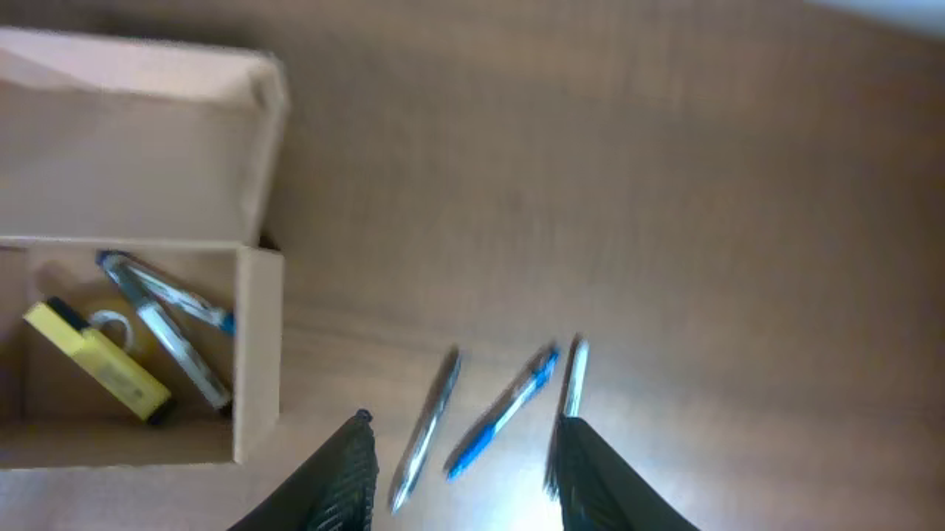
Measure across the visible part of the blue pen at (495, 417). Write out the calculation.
True size ≈ 14.1 cm
Opposite edges: (446, 469), (559, 350)
Apparent size = sqrt((559 - 446)^2 + (469 - 350)^2) = 164 px
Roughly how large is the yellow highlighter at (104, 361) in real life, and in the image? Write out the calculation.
True size ≈ 11.6 cm
Opposite edges: (38, 304), (166, 414)
Apparent size = sqrt((166 - 38)^2 + (414 - 304)^2) = 169 px
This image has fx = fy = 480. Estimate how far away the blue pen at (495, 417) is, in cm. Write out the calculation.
Distance = focal length * true size / apparent size = 480 * 14.1 / 164 = 41.3 cm
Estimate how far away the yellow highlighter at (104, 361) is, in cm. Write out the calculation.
Distance = focal length * true size / apparent size = 480 * 11.6 / 169 = 32.9 cm
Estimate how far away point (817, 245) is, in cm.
46.7
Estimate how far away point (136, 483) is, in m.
0.37
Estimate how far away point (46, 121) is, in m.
0.32
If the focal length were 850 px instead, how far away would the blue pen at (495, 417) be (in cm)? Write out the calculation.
Distance = focal length * true size / apparent size = 850 * 14.1 / 164 = 73.1 cm
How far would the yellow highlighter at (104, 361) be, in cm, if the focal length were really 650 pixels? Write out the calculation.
Distance = focal length * true size / apparent size = 650 * 11.6 / 169 = 44.6 cm
